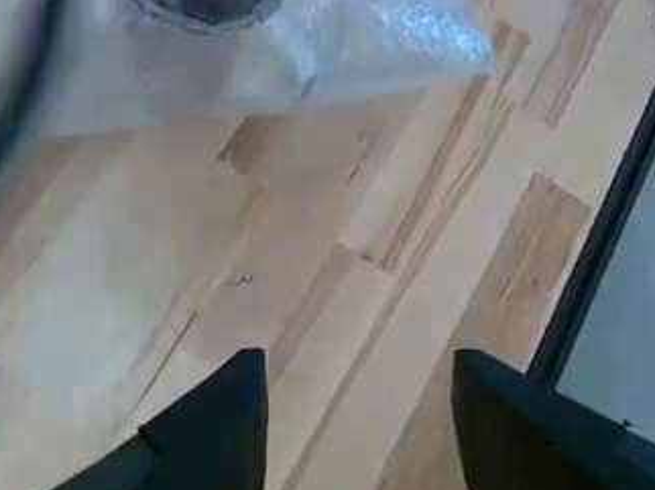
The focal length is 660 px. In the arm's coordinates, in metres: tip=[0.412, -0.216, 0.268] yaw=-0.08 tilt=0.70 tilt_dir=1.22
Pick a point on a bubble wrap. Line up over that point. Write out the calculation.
Bubble wrap: pixel (226, 68)
Spot straight below the gripper: (222, 456)
Error right in the image ≈ -0.007 m
Error up in the image ≈ 0.234 m
Image right, in the arm's axes = (cos(yaw), sin(yaw)) = (cos(-0.08), sin(-0.08)) = (0.997, -0.080)
Image up, in the arm's axes = (-sin(yaw), cos(yaw)) = (0.080, 0.997)
Move = error right × image right + error up × image up = -0.007 × (0.997, -0.080) + 0.234 × (0.080, 0.997) = (0.012, 0.234) m
Goal = tip + move = (0.412, -0.216) + (0.012, 0.234) = (0.424, 0.018) m
Distance to move = √(0.012² + 0.234²) = 0.234 m
Already lined up (within 0.02 m)? 0.234 ≥ 0.02, so no
